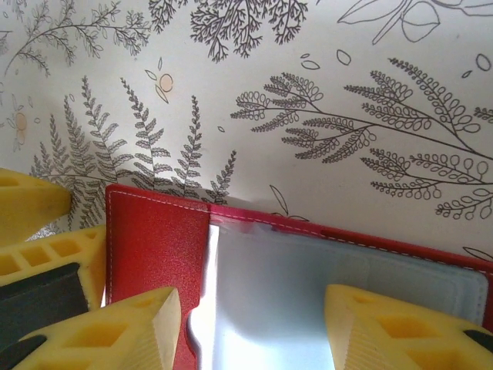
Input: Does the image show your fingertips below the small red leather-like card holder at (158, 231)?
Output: yes
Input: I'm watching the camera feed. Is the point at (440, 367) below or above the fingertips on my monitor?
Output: below
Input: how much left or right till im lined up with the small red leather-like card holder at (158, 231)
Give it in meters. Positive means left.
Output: 0.040
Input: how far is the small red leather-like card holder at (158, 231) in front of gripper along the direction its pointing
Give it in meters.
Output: 0.039
